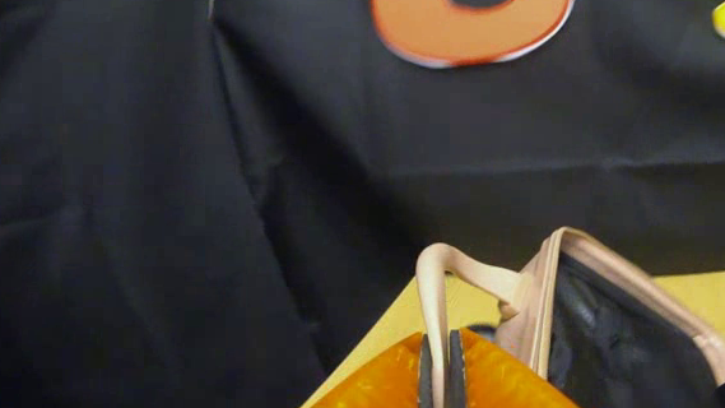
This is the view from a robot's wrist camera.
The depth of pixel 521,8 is 33.0 centimetres.
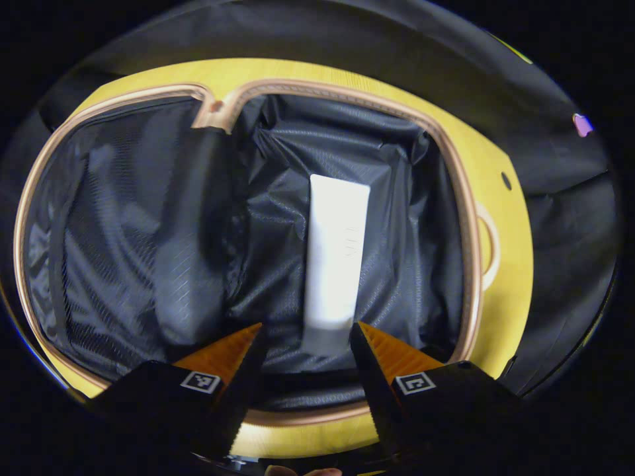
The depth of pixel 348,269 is 16.2 centimetres.
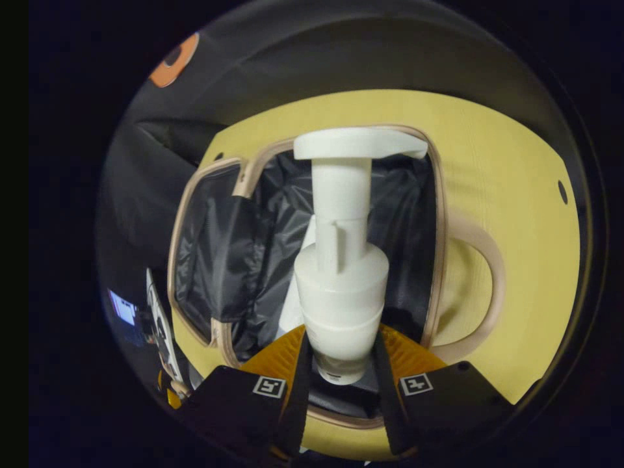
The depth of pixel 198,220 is 26.7 centimetres.
